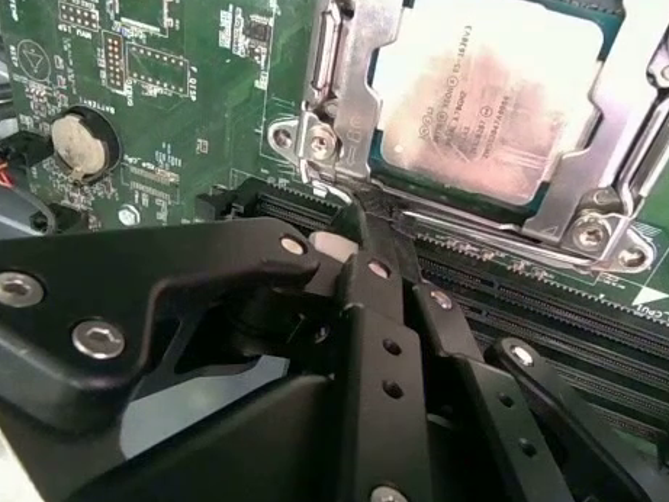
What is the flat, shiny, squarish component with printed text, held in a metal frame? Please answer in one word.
Processor
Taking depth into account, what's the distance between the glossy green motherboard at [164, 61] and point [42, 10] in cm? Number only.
4.1
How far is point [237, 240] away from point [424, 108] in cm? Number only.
5.7
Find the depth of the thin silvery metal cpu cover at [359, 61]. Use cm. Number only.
13.2
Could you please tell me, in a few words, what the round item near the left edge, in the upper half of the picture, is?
A coin cell battery
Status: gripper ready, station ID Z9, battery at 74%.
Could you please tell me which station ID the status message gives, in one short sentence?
The station ID is Z9.
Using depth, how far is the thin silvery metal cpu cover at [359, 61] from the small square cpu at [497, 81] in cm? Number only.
3.1
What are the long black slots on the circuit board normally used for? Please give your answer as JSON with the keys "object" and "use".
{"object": "memory slots", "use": "holding RAM modules"}
